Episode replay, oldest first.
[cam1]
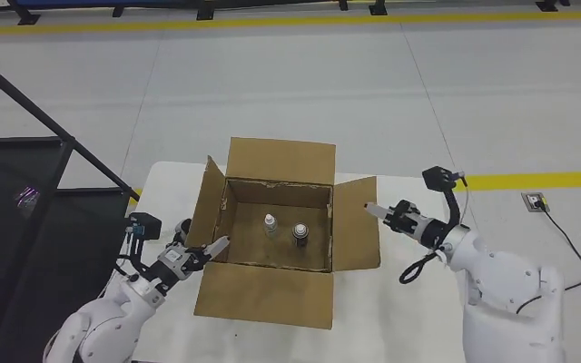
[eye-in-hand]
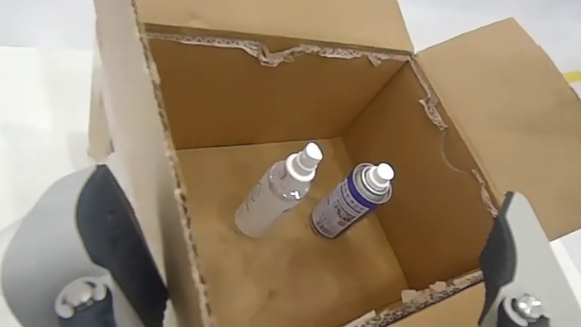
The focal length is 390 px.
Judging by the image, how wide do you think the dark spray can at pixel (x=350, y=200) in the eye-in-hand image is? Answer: 1.5 inches.
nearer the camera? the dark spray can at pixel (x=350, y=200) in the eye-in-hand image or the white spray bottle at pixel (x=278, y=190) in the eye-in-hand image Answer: The white spray bottle.
